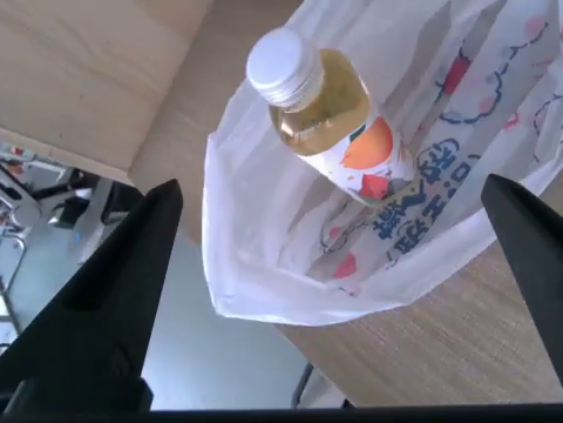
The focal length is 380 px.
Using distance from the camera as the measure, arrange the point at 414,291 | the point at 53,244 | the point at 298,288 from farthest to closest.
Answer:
the point at 53,244, the point at 298,288, the point at 414,291

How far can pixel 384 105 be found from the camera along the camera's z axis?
35.1 centimetres

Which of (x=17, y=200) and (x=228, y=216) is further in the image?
(x=17, y=200)

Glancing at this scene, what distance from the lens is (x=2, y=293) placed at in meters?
2.652

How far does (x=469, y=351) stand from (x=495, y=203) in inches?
8.17

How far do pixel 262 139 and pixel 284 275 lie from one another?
110 millimetres

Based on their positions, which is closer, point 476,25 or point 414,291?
point 414,291

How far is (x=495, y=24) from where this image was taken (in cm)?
31.1

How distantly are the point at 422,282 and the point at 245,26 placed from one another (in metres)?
0.449

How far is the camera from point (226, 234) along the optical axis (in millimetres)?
288

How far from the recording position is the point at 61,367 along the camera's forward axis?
6.8 cm

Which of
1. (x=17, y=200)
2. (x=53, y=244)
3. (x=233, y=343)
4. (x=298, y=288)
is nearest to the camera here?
(x=298, y=288)

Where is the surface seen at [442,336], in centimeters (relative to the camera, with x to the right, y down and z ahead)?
(12.4, 9.5, 28.6)

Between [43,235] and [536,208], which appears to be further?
[43,235]

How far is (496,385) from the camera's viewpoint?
257 millimetres

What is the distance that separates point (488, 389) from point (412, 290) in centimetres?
9.5

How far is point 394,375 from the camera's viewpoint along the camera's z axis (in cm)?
30.2

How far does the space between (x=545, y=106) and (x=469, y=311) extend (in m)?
0.162

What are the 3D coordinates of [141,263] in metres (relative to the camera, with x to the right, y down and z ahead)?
(-0.033, 0.012, 0.093)

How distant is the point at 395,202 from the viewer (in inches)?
13.13

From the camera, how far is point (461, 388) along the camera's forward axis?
0.270 metres

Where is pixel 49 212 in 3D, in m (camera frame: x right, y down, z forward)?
(-1.079, 0.002, 1.833)

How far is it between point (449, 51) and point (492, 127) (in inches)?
3.31
